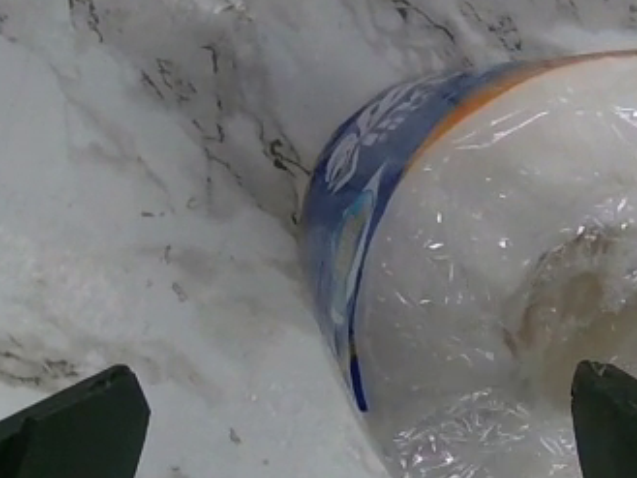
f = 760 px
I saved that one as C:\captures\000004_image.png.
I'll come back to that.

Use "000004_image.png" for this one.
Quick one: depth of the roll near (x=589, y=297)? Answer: 14.8 centimetres.
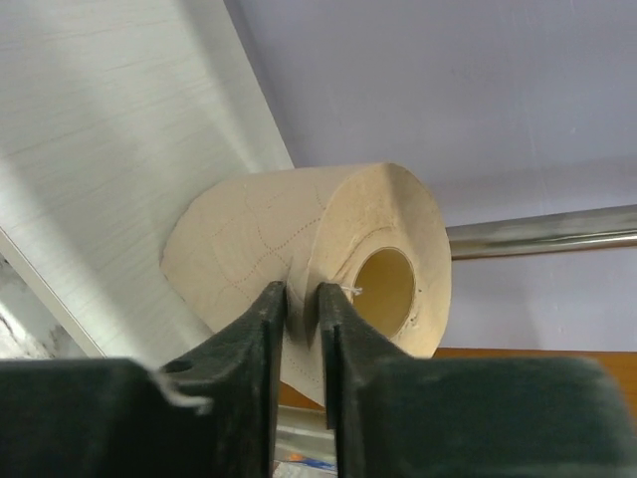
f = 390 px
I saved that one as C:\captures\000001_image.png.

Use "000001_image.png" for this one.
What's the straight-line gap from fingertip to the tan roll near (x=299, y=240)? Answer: Around 1.9 centimetres, I'd say.
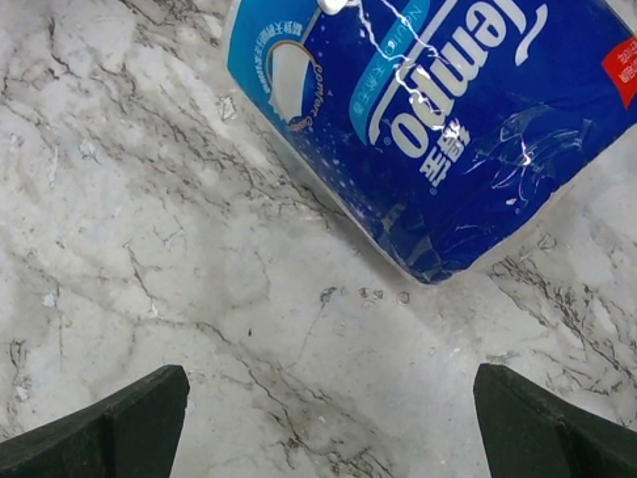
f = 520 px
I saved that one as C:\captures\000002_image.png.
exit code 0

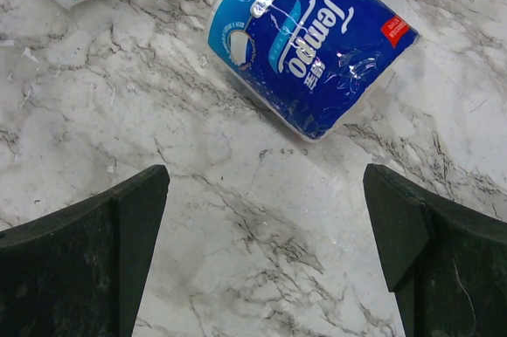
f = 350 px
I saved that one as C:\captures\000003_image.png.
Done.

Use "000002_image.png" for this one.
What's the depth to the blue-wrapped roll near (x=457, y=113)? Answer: The camera is 14.2 centimetres from the blue-wrapped roll near (x=457, y=113).
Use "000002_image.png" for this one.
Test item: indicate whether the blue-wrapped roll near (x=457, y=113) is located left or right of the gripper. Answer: Confirmed: right.
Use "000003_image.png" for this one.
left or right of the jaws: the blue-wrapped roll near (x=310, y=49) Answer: The answer is right.
